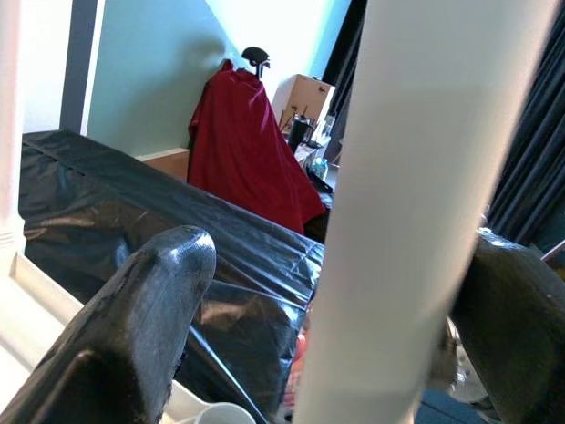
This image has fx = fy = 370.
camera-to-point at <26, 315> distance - 13.9 in.
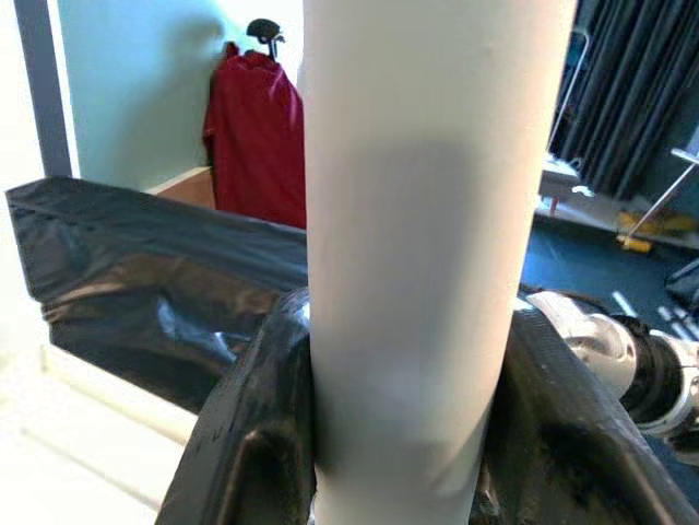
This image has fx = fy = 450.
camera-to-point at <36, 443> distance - 13.0 in.
